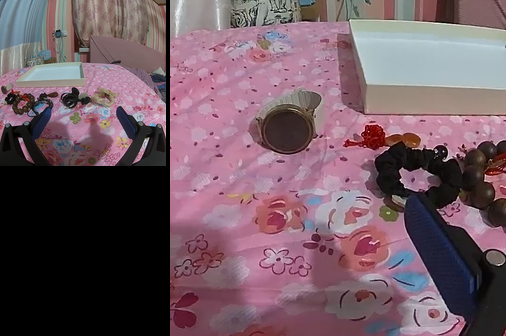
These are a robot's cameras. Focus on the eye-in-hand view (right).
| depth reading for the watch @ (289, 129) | 23.8 cm |
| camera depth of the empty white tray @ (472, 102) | 28.1 cm |
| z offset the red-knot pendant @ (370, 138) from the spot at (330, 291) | 9.3 cm |
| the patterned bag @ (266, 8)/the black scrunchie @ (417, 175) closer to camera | the black scrunchie |
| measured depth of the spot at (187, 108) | 27.4 cm |
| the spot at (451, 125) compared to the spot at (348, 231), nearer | the spot at (348, 231) |
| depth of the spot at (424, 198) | 11.0 cm |
